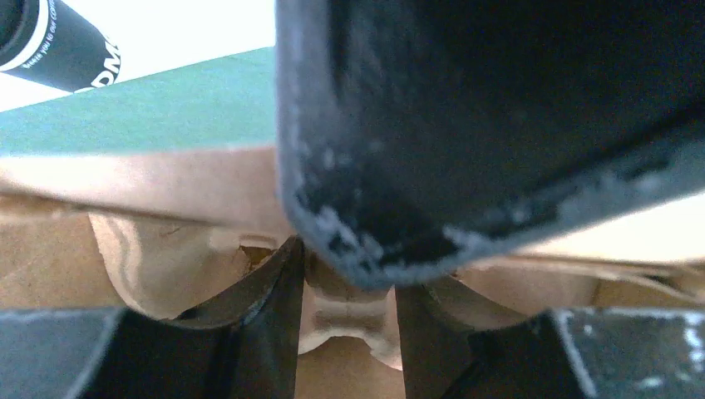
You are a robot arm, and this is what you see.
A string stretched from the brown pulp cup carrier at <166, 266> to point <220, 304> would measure 8.9 cm.
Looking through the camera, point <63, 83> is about 31.4 cm away.
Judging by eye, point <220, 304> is 7.9 cm from the camera.
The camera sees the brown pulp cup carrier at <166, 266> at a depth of 15.2 cm.
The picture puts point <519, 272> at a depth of 17.2 cm.
